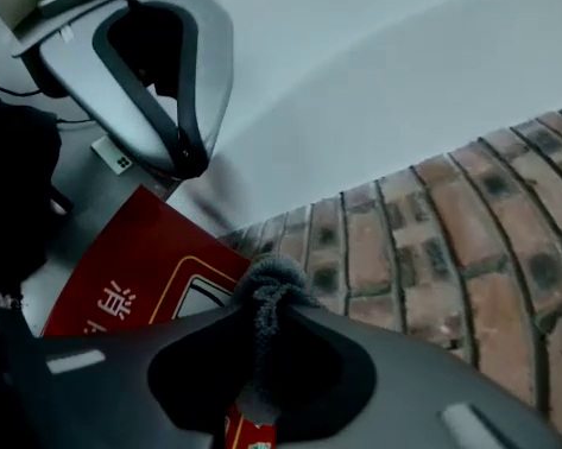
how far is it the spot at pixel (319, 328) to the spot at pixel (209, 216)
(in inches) About 20in.
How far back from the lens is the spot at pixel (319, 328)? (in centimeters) About 7cm.
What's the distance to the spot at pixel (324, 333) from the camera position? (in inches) About 3in.
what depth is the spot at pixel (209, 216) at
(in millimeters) About 519mm.
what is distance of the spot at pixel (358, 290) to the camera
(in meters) About 0.19m.
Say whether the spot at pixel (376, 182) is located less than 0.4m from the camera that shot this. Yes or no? Yes.
